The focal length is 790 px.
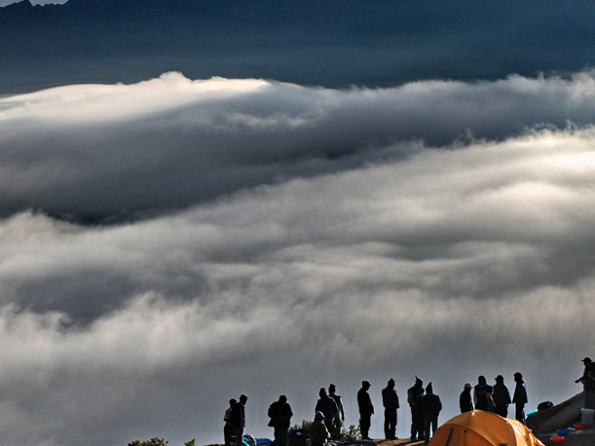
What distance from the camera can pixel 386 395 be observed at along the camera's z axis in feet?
92.3

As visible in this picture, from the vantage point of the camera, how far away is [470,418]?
23519 millimetres

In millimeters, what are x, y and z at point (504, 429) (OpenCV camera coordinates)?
(6211, 6196, 23284)

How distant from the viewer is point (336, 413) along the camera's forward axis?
1043 inches

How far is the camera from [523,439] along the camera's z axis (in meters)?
23.3

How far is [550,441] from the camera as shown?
83.1 ft

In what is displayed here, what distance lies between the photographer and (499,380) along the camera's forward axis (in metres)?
27.0

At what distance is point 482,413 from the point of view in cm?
2377

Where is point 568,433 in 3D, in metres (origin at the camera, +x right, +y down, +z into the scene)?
(9.20, 7.16, 26.33)

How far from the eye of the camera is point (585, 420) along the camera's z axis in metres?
27.2

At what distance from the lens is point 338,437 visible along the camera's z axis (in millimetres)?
26009

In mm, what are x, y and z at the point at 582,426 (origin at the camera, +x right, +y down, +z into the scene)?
(9895, 7040, 26874)

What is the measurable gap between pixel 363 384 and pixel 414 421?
222 cm

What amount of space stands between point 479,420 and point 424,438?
500 centimetres
